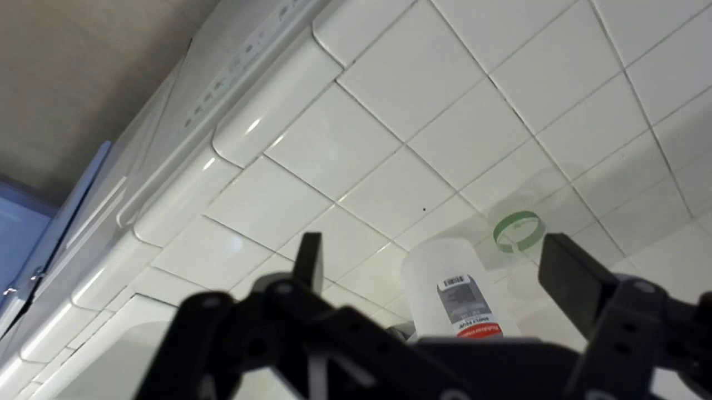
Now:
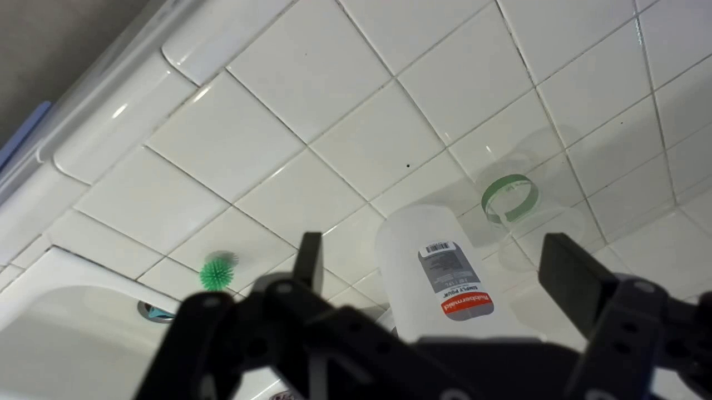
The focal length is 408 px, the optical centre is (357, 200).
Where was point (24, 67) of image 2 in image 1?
[85, 110]
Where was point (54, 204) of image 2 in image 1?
[136, 263]
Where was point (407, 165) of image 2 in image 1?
[423, 209]
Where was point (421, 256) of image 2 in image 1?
[440, 290]
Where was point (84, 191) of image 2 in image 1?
[158, 252]
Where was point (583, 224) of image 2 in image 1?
[597, 241]
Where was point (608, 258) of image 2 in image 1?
[627, 270]
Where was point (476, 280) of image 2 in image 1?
[488, 311]
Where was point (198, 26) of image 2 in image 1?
[239, 126]
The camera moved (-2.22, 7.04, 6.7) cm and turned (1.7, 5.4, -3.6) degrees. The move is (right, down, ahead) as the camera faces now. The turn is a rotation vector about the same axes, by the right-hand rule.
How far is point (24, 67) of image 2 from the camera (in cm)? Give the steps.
Same point in image 1: (85, 110)
Lens distortion: small
With the camera's turn undone = (85, 110) rotated by (-1.7, -5.4, 3.6) degrees = (34, 98)
Shift in y = 98 - 67 = 31 px
Pixels from centre = 98 - 200 = -102 px
Depth = (focal length * move down - pixels from centre * move ahead) / shift = (408 * 7.04 - (-102) * 6.7) / 31 = (2872.32 - (-683.4)) / 31 = 3555.72 / 31 = 114.7 cm
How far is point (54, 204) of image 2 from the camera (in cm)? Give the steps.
Same point in image 1: (136, 263)
Lens distortion: small
With the camera's turn undone = (136, 263) rotated by (-1.7, -5.4, 3.6) degrees = (78, 263)
Shift in y = 263 - 204 = 59 px
Pixels from centre = 263 - 200 = 63 px
Depth = (focal length * move down - pixels from centre * move ahead) / shift = (408 * 7.04 - 63 * 6.7) / 59 = (2872.32 - 422.1) / 59 = 2450.22 / 59 = 41.5 cm
